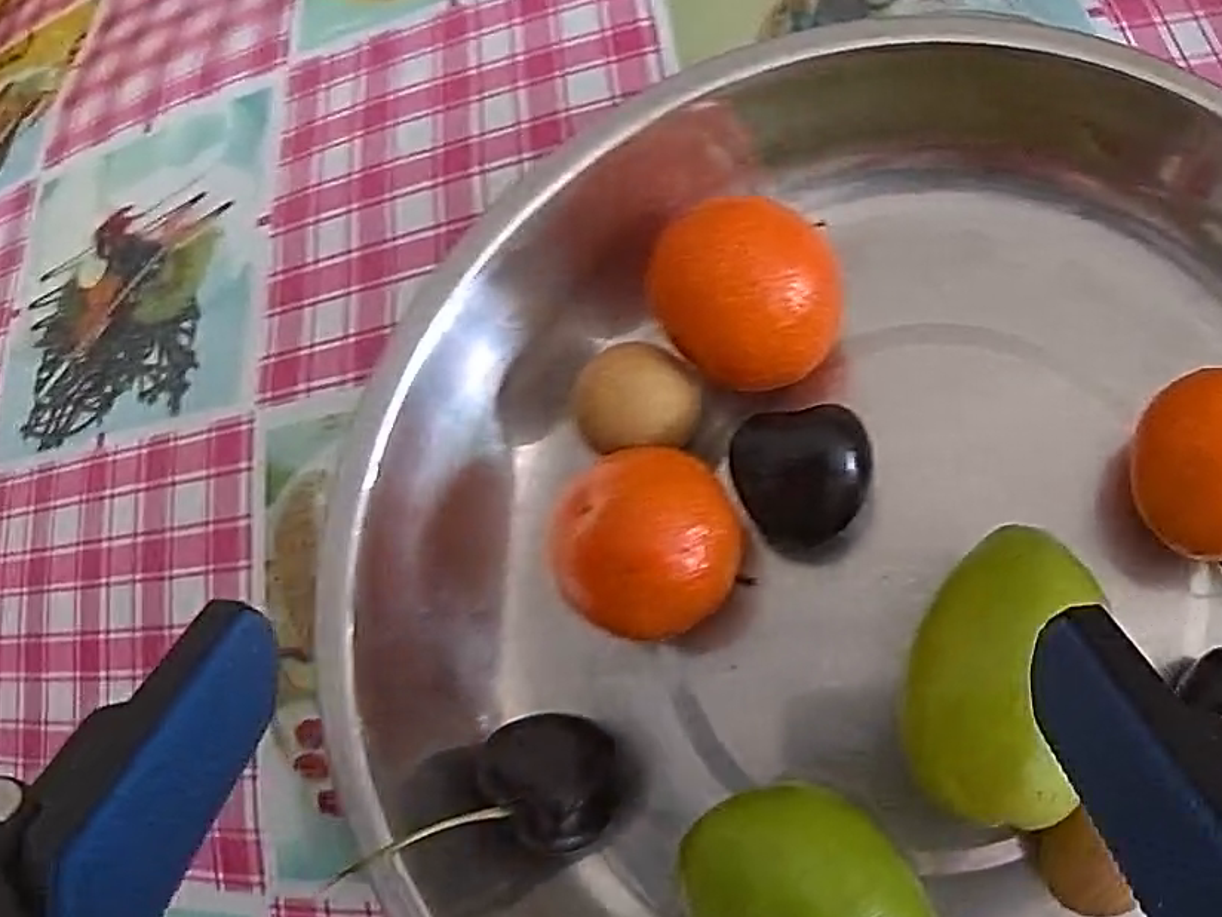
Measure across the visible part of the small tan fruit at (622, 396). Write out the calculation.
Real span ~ 2.7 cm
Opposite edges: (572, 402), (703, 389)
Span in pixels = sqrt((703 - 572)**2 + (402 - 389)**2) = 132 px
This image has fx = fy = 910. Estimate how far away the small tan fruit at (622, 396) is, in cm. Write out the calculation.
Depth = focal length * real span / span in pixels = 910 * 2.7 / 132 = 18.6 cm
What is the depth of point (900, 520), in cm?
17.7
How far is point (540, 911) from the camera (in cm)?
14.7
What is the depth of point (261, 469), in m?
0.218
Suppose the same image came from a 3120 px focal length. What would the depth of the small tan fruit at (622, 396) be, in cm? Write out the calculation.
Depth = focal length * real span / span in pixels = 3120 * 2.7 / 132 = 63.8 cm
